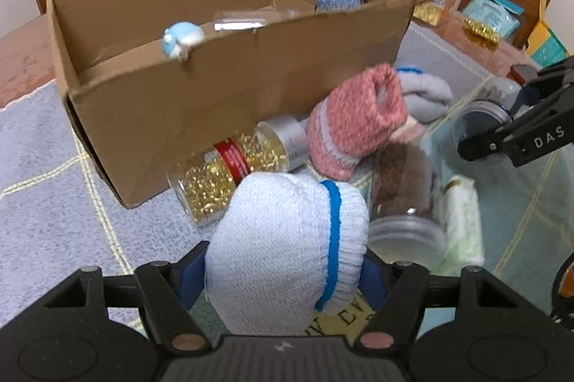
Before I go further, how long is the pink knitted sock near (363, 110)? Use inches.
3.4
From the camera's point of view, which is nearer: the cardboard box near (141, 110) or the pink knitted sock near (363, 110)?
cardboard box
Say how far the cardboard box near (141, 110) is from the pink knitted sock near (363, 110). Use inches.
5.0
